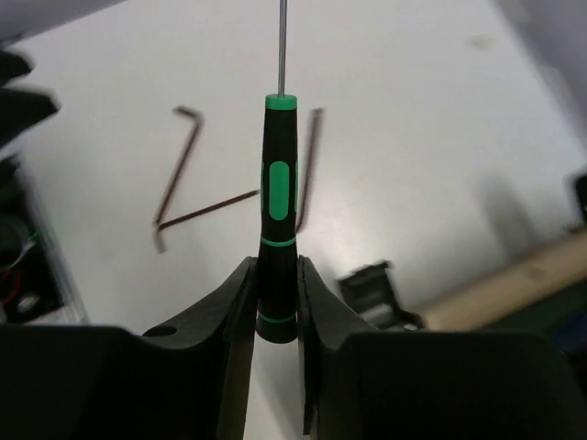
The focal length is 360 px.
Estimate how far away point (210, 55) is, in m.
0.494
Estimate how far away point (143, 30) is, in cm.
49.6
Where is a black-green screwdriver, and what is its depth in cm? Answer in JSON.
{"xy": [278, 183], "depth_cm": 11.9}
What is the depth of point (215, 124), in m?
0.481
